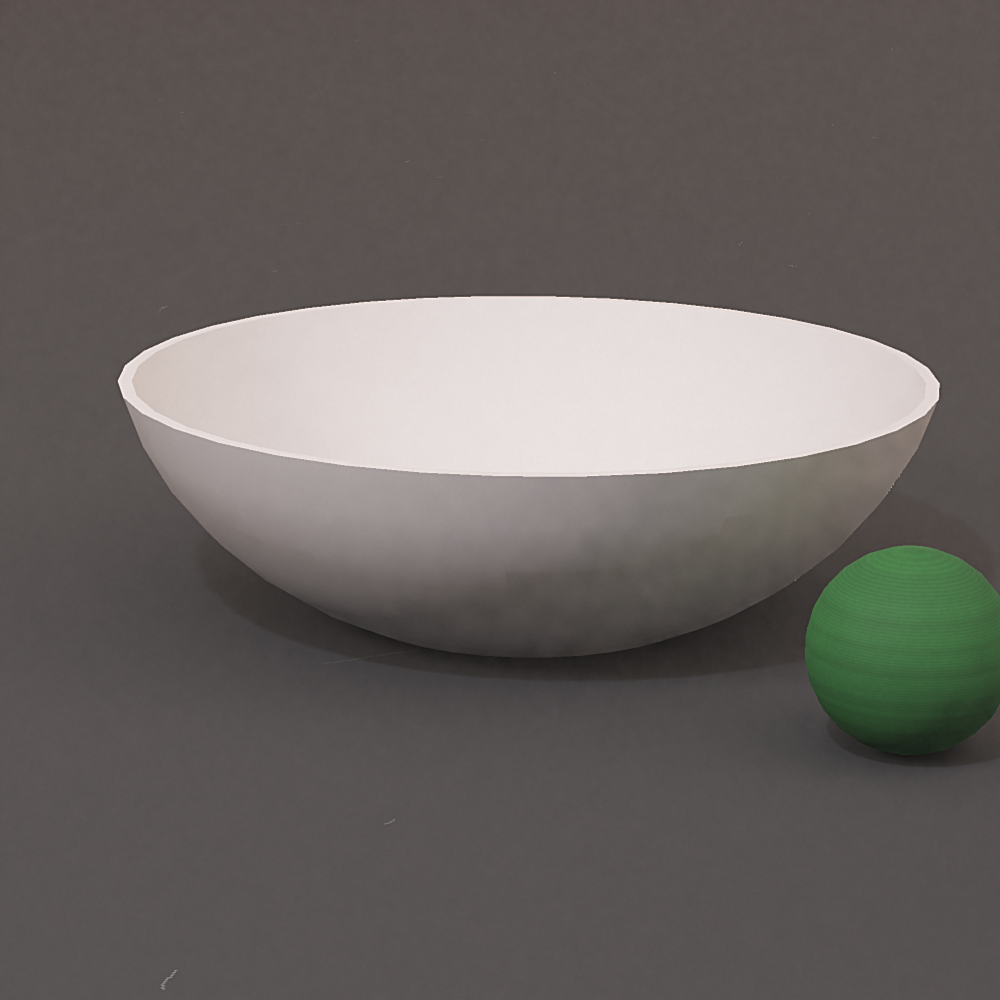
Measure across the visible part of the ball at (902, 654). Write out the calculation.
True size: about 4.0 cm
Opposite edges: (902, 546), (902, 754)
Size in pixels = 754 - 546 = 208 px
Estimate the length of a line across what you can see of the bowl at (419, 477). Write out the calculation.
True size: about 15.8 cm
Opposite edges: (162, 477), (898, 477)
Size in pixels = 898 - 162 = 736 px
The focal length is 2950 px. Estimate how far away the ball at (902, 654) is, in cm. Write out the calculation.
Depth = focal length * true size / size in pixels = 2950 * 4.0 / 208 = 56.7 cm
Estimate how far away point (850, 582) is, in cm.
57.1
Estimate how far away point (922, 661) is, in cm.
56.0
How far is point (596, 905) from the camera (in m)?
0.51
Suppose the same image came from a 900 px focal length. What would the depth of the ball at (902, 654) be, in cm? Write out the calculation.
Depth = focal length * true size / size in pixels = 900 * 4.0 / 208 = 17.3 cm
